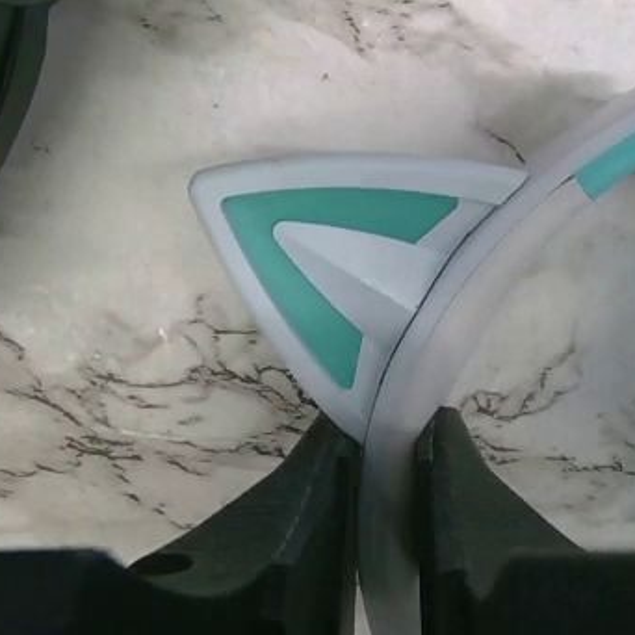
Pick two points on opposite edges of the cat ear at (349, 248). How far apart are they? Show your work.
Actual size ≈ 3.9 cm
Edge pixels: (220, 167), (424, 295)
Size in pixels = √((424 - 220)² + (295 - 167)²) = 241 px
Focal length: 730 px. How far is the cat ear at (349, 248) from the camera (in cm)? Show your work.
Distance = focal length · actual size / size in pixels = 730 · 3.9 / 241 = 11.8 cm
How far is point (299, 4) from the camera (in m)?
0.13
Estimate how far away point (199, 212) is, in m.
0.12
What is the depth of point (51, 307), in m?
0.14
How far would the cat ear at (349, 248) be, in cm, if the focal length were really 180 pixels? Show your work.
Distance = focal length · actual size / size in pixels = 180 · 3.9 / 241 = 2.9 cm
